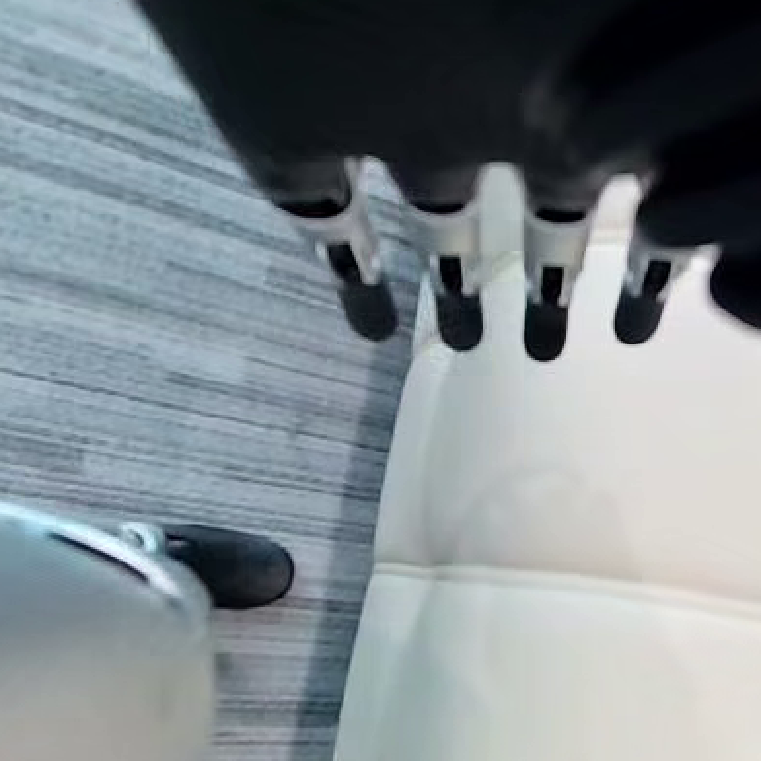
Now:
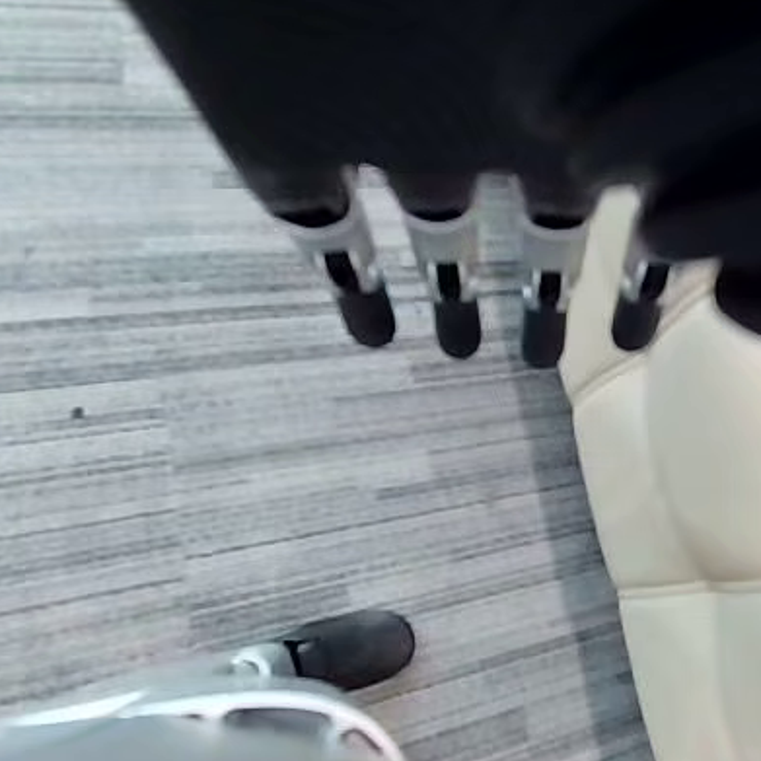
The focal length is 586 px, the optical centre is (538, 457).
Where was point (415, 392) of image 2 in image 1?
[262, 293]
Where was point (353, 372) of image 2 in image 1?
[202, 246]
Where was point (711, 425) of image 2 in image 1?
[465, 386]
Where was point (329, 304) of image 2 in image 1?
[214, 174]
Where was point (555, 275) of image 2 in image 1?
on the gripper
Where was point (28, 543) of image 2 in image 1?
out of view
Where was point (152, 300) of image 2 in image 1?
[17, 87]
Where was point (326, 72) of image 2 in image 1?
on the gripper
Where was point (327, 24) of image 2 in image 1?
on the gripper
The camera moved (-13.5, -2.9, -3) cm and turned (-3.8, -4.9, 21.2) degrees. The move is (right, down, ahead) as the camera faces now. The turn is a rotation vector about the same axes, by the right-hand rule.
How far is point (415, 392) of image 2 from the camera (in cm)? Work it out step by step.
In image 1: (262, 293)
Lens distortion: small
With the camera's turn undone = (262, 293) rotated by (3.8, 4.9, -21.2) degrees = (271, 359)
Shift in x = 271 - 415 = -144 px
Pixels from centre = 271 - 538 = -267 px
Depth = (focal length · move right - pixels from centre · move ahead) / shift = (586 · (-13.5) - (-267) · (-3)) / (-144) = (-7911 - 801) / (-144) = -8712 / (-144) = 60.5 cm
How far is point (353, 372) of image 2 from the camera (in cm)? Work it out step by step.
In image 1: (202, 246)
Lens distortion: small
With the camera's turn undone = (202, 246) rotated by (3.8, 4.9, -21.2) degrees = (202, 338)
Shift in x = 202 - 353 = -151 px
Pixels from centre = 202 - 538 = -336 px
Depth = (focal length · move right - pixels from centre · move ahead) / shift = (586 · (-13.5) - (-336) · (-3)) / (-151) = (-7911 - 1008) / (-151) = -8919 / (-151) = 59.1 cm
